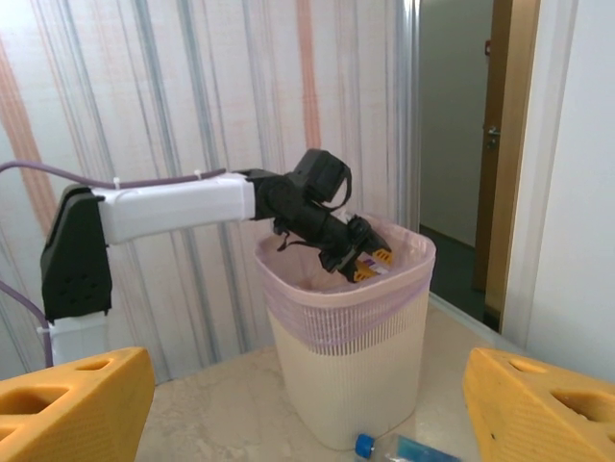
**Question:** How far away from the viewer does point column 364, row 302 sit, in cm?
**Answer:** 47.7

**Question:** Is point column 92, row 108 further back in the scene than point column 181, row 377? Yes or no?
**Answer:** no

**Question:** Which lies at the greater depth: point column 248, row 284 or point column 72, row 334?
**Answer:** point column 248, row 284

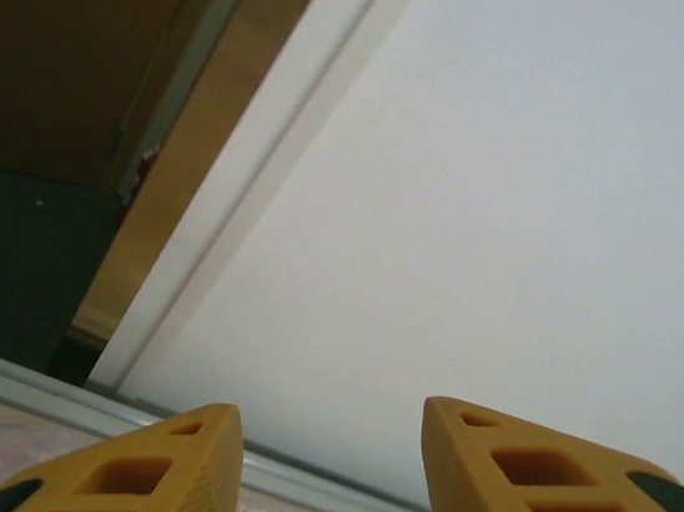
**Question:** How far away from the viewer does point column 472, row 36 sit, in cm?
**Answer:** 39.1

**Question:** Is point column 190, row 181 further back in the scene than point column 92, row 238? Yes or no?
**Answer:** no

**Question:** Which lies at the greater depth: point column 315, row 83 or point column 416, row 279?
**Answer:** point column 416, row 279

